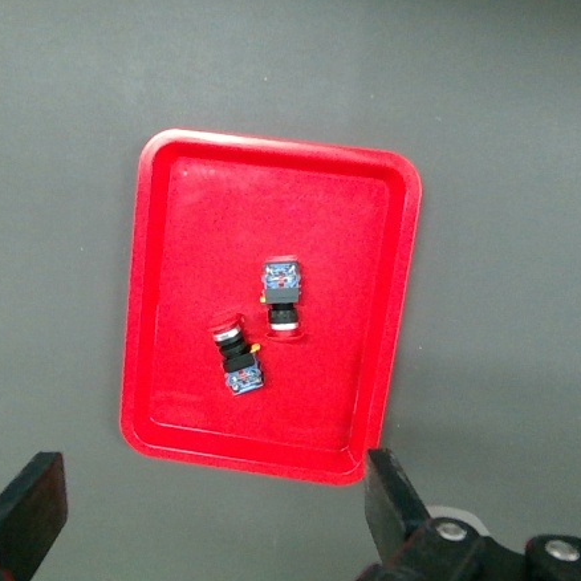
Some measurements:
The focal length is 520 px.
I need to center on the red tray at column 277, row 145. Shift left or right? Use a full sentence. -> Relative to my fingers, the red tray at column 277, row 145 is on my right.
What is the up/down distance the TCP must travel in the tool frame to align with the red tray at column 277, row 145? Use a full sentence. -> Relative to where the jaws point in the wrist view, the red tray at column 277, row 145 is 16.9 cm up.
What's the range from the camera to the red tray at column 277, row 145? Use a full sentence. -> The distance from the camera to the red tray at column 277, row 145 is 48.1 cm.
